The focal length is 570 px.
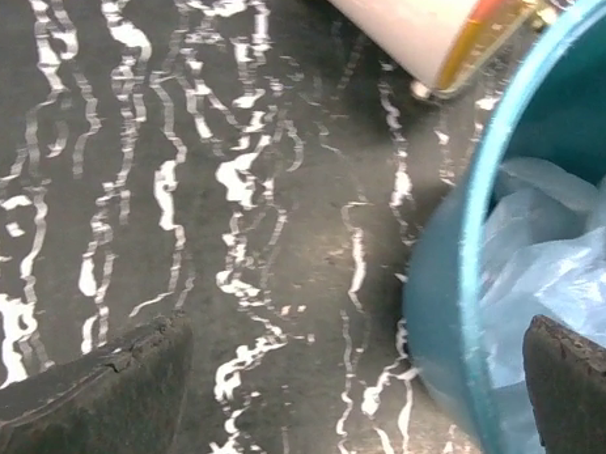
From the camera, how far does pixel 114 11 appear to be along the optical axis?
462 millimetres

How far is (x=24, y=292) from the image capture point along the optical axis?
1.411 ft

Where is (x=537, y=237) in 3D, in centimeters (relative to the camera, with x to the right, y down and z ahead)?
(10.6, 0.5, 24.6)

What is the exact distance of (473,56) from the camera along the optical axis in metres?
0.322

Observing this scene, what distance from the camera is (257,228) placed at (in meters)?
0.433

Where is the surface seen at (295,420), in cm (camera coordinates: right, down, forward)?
(-0.5, 14.2, 41.1)

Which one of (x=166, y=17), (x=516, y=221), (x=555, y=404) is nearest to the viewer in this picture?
(x=555, y=404)

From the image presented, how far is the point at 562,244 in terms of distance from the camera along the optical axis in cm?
21.2

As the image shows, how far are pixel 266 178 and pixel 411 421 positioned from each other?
8.40 inches

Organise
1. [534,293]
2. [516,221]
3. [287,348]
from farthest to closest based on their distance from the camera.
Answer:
[287,348]
[516,221]
[534,293]

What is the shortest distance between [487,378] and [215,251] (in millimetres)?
306

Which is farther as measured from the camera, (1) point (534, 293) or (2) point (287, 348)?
(2) point (287, 348)

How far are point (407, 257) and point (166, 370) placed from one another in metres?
0.316

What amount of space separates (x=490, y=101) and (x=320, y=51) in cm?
14.1

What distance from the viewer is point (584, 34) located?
17.6cm

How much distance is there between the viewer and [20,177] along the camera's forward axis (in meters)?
0.443

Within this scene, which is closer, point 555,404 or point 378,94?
point 555,404

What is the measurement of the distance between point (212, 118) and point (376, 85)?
0.424 ft

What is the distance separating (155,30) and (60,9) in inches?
2.86

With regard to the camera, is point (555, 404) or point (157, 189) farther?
point (157, 189)

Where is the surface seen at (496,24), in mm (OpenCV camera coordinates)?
(104, -108, 297)

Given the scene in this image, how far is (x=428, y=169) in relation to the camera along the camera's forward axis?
0.438 m

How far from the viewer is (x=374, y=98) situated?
447mm
